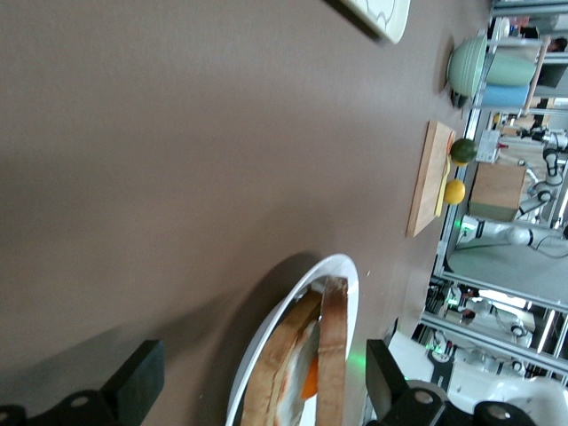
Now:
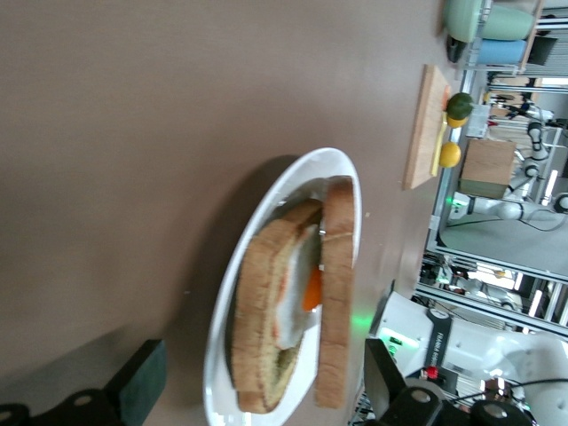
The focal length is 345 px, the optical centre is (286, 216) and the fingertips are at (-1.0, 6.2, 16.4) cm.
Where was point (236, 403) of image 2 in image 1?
out of view
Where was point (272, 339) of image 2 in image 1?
out of view
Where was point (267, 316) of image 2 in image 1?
[269, 416]
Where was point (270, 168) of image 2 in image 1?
[276, 273]
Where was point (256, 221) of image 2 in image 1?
[262, 343]
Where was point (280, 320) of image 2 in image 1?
[280, 415]
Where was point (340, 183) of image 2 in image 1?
[335, 296]
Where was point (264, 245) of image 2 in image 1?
[267, 364]
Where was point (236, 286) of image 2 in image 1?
[243, 394]
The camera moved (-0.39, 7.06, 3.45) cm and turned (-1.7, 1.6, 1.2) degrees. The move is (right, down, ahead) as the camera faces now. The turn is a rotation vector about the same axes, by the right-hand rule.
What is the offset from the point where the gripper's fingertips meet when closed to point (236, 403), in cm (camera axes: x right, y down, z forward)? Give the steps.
In image 1: out of view, so can't triangulate
Depth ≈ 21.3 cm
Right of the camera = (x - centre x) × depth / focal length = (236 - 286) × 21.3 / 345 = -3.1 cm
Down from the camera = (y - centre y) × depth / focal length = (403 - 216) × 21.3 / 345 = 11.5 cm
Offset = (right, down, depth) - fingertips = (-3.1, 11.5, 21.3) - (-1.0, 6.2, 16.4) = (-2.1, 5.3, 4.9) cm
Between the fingers? no
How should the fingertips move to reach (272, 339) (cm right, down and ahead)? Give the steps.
In image 1: out of view, so can't triangulate
Depth ≈ 21.1 cm
Right of the camera = (x - centre x) × depth / focal length = (272 - 286) × 21.1 / 345 = -0.9 cm
Down from the camera = (y - centre y) × depth / focal length = (339 - 216) × 21.1 / 345 = 7.5 cm
Offset = (right, down, depth) - fingertips = (-0.9, 7.5, 21.1) - (-1.0, 6.2, 16.4) = (0.1, 1.3, 4.7) cm
Between the fingers? no
